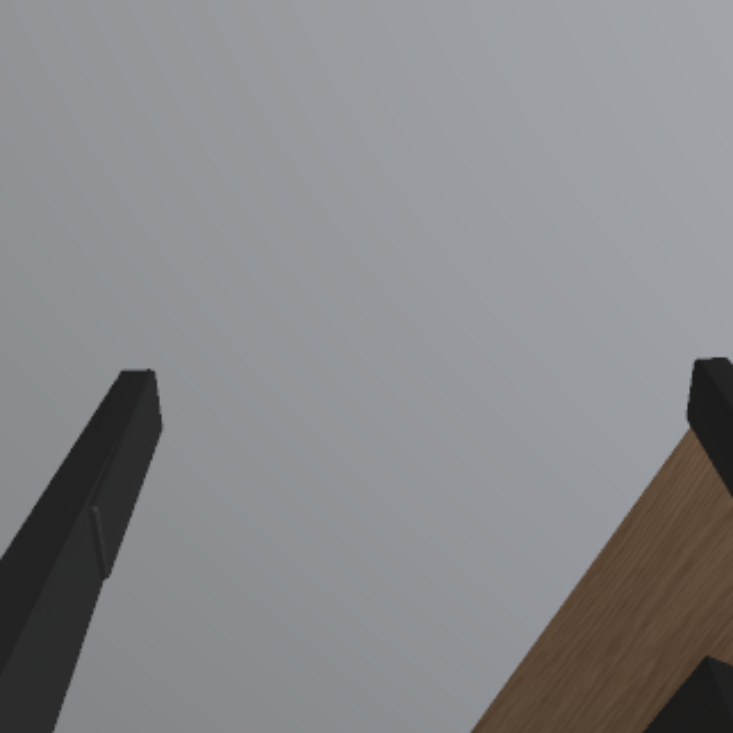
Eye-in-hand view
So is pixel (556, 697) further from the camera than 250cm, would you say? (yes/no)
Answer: No.
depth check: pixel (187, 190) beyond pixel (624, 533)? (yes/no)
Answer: No.
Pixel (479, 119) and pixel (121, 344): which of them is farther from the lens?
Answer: Pixel (121, 344).
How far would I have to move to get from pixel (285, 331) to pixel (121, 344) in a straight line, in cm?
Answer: Approx. 9.1cm.
